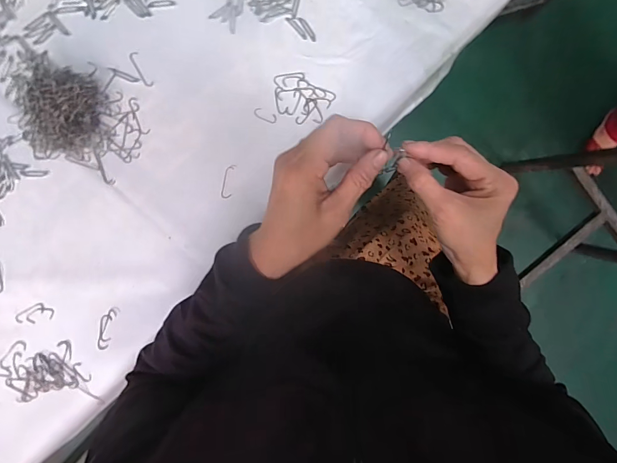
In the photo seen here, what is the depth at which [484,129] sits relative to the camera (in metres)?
1.353

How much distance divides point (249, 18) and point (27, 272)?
0.425 meters

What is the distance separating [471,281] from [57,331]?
51.1 cm

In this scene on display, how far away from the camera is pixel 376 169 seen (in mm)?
242

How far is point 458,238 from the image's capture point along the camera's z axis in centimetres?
26.6

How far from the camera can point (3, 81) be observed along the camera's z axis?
0.455 metres

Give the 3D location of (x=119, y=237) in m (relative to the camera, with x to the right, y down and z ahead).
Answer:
(-0.240, 0.007, 0.469)

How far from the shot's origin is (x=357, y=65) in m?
0.435

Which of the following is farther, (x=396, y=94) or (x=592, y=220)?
(x=592, y=220)

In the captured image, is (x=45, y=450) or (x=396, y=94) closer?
(x=396, y=94)

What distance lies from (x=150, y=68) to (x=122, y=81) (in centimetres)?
3.7

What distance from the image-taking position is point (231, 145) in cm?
45.4

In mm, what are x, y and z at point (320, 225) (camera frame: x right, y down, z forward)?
(10, -4, 245)

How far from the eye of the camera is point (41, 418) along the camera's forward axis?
498 mm

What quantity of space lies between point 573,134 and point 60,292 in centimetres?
151.0

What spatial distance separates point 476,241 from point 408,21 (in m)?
0.313

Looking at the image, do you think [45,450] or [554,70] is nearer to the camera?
[45,450]

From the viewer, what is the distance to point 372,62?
43.4 cm

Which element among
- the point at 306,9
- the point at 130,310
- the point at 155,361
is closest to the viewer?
the point at 155,361

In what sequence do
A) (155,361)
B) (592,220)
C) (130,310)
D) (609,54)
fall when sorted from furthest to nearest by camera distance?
(609,54) > (592,220) > (130,310) > (155,361)

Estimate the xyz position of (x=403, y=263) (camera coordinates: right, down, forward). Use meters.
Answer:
(0.138, 0.046, 0.490)

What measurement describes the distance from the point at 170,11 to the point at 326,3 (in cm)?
19.1

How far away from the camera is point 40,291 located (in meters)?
0.479
